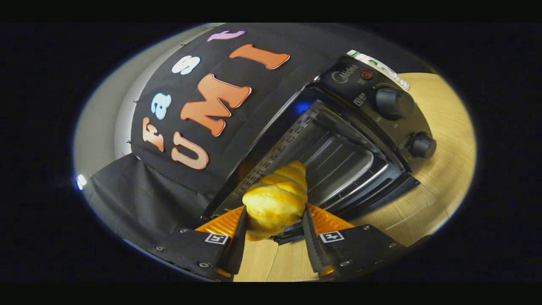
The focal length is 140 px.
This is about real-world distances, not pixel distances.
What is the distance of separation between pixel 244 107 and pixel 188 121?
1.241ft

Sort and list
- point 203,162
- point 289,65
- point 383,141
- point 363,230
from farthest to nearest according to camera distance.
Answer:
1. point 203,162
2. point 289,65
3. point 383,141
4. point 363,230

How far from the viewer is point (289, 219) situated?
11.5cm

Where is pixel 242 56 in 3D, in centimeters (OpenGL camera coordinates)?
(-16.9, 62.1, -52.4)

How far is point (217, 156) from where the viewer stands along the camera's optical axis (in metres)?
0.82

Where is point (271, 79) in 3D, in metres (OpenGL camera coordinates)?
(-0.018, 0.460, -0.595)

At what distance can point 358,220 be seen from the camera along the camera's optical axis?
0.14m

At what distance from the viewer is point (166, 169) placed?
894 millimetres

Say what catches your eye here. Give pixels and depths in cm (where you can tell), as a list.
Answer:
- light wooden table (444, 169)
- golden croissant (277, 197)
- black toaster oven (369, 110): 8.6 cm
- pale wall (101, 123)

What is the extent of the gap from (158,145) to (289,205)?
3.808 ft

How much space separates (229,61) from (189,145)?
2.115ft

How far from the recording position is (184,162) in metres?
0.85

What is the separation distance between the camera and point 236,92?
634 mm

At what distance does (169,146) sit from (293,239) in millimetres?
1031

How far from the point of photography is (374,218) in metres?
0.12

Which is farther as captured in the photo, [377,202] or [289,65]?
[289,65]

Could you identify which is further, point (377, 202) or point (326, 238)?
point (377, 202)

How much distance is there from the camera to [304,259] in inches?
6.53
